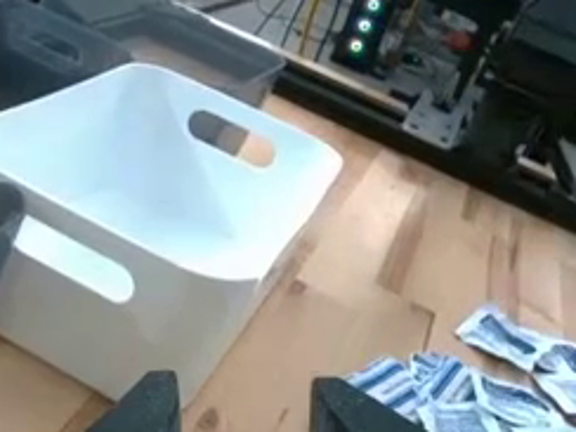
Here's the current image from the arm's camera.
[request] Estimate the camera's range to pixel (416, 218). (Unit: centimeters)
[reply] 64.5 cm.
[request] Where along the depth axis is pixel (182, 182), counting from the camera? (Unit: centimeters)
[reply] 47.6 cm.
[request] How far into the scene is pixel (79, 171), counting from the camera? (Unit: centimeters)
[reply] 42.9 cm.
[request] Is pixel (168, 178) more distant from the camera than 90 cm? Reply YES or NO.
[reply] NO.
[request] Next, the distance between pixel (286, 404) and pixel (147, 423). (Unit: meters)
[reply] 0.308 m.
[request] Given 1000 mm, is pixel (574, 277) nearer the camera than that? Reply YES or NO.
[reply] YES.
